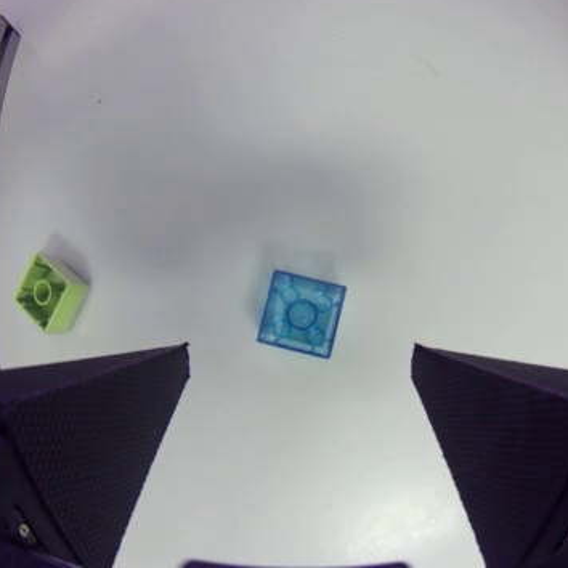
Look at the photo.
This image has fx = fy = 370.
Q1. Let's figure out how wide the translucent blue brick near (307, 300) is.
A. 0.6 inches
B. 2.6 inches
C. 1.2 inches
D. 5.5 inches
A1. C.

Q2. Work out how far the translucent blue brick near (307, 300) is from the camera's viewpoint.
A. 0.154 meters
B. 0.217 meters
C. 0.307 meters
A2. A.

